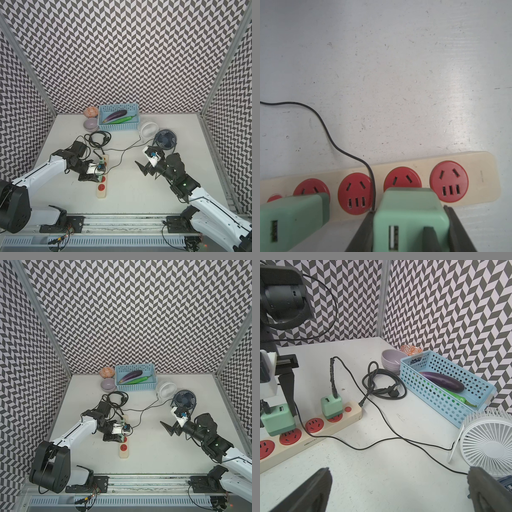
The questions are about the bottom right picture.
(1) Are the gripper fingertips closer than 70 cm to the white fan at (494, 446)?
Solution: yes
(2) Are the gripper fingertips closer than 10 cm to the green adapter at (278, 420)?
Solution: no
